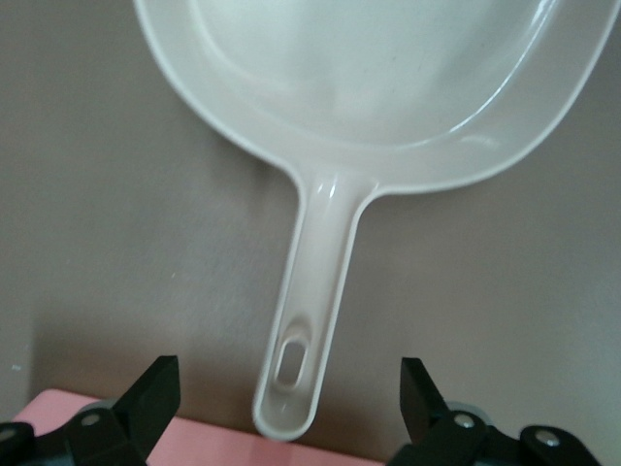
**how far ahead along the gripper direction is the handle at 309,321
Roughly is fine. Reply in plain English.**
Depth-wise, along the approach, the handle at 309,321 lies in front of the fingers by 3 centimetres.

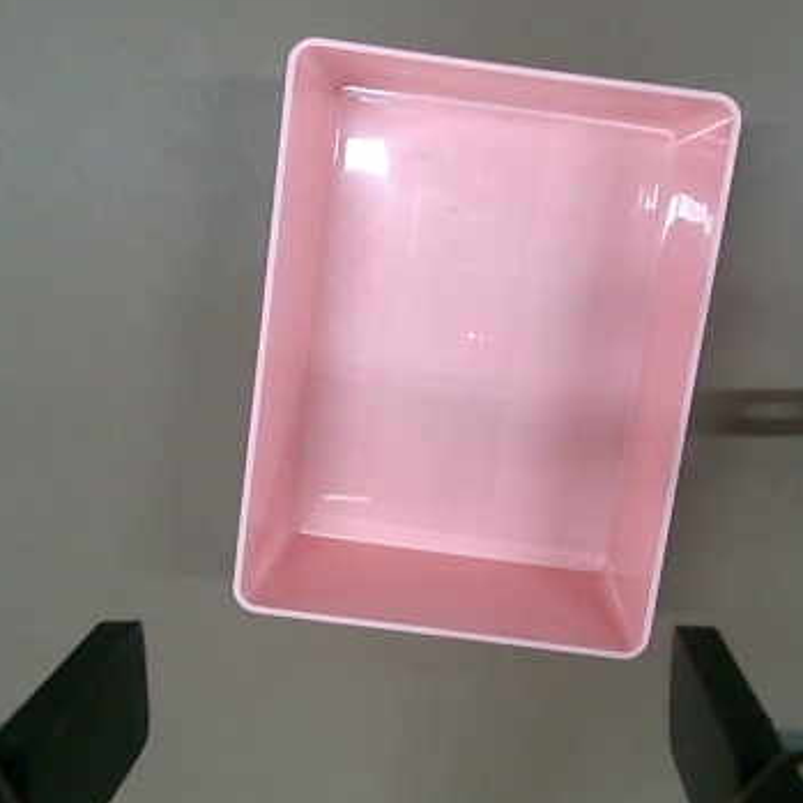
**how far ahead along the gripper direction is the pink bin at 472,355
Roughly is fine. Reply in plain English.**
Depth-wise, along the approach, the pink bin at 472,355 lies in front of the fingers by 43 centimetres.

